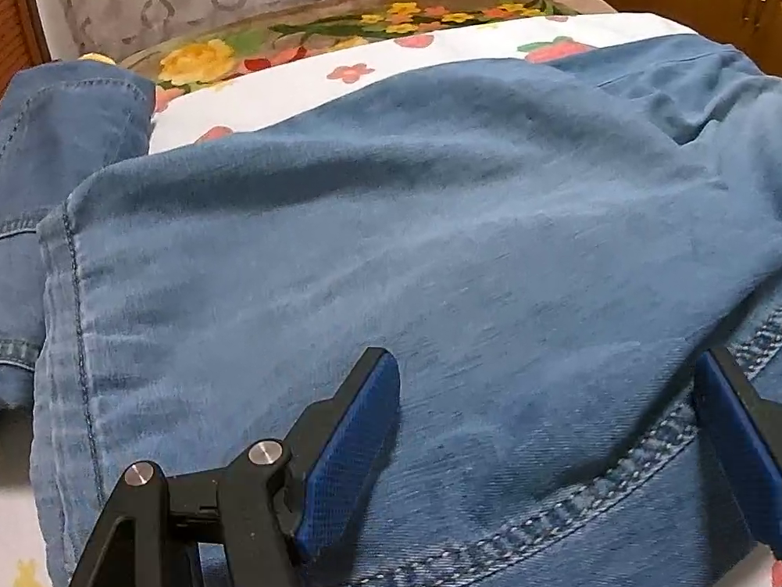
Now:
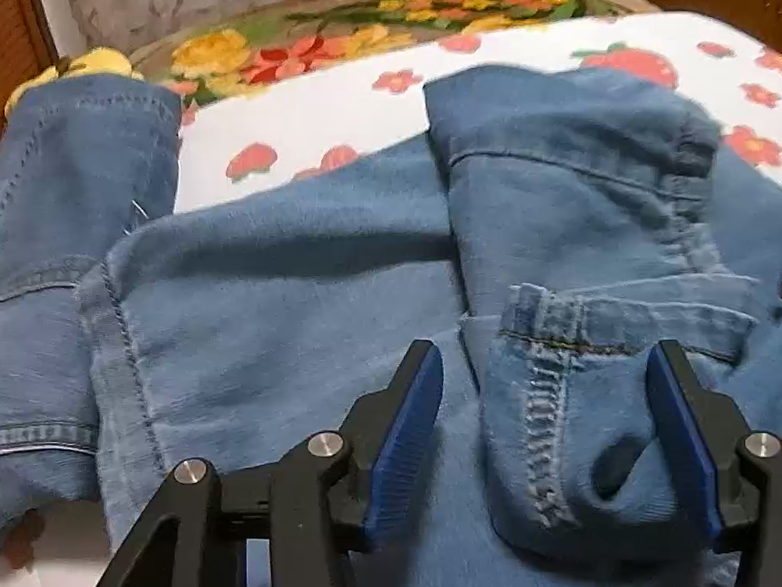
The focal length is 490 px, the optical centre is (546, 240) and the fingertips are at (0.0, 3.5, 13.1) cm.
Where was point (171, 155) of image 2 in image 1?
[142, 136]
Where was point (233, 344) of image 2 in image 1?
[170, 272]
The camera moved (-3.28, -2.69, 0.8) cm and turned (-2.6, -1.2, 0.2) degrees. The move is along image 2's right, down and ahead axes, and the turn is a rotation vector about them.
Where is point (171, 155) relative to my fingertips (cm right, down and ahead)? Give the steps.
In image 1: (142, 136)
Lens distortion: too large to triangulate
Depth ~ 21.8 cm
Right of the camera ~ -21.7 cm
Down from the camera ~ -4.9 cm
Offset = (right, down, depth) - fingertips = (-21.7, -4.9, 21.8) - (0.0, 3.5, 13.1) = (-21.7, -8.4, 8.7) cm
Between the fingers? no
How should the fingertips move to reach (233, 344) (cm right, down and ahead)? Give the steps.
In image 1: (170, 272)
Lens distortion: too large to triangulate
Depth ~ 12.8 cm
Right of the camera ~ -9.8 cm
Down from the camera ~ 3.2 cm
Offset = (right, down, depth) - fingertips = (-9.8, 3.2, 12.8) - (0.0, 3.5, 13.1) = (-9.8, -0.3, -0.3) cm
Between the fingers? no
